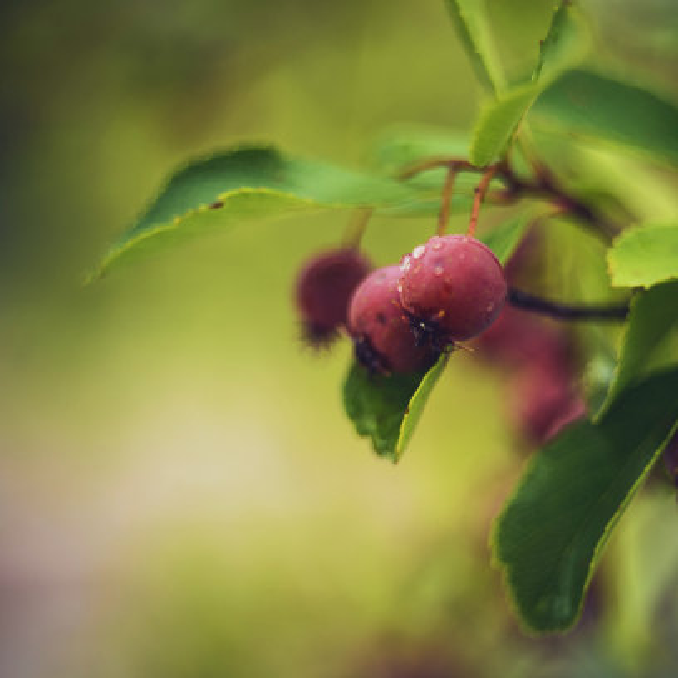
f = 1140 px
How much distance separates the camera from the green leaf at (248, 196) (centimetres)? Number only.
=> 13.5
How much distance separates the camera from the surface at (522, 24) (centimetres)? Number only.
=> 19.1
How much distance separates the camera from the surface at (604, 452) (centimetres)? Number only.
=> 14.2
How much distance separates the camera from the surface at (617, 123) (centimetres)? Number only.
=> 16.1
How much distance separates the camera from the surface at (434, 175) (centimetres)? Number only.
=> 16.0
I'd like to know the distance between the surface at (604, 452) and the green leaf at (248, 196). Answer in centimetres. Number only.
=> 5.3
